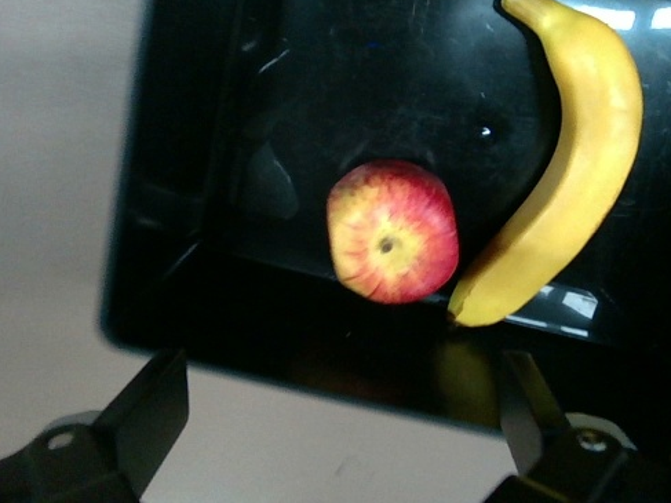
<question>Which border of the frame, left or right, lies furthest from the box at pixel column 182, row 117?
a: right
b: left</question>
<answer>a</answer>
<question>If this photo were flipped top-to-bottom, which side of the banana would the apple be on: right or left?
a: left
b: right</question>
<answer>a</answer>
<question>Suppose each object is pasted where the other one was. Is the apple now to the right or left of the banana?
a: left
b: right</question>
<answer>b</answer>
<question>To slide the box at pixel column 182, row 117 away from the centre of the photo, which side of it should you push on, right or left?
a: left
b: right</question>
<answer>b</answer>
